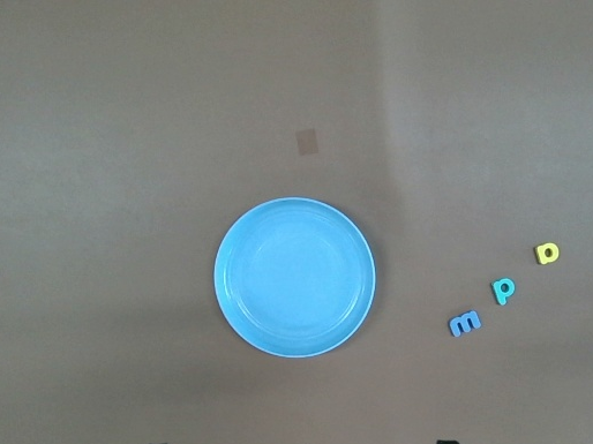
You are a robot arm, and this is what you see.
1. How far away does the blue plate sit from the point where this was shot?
563 millimeters
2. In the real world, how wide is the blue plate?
198 millimeters
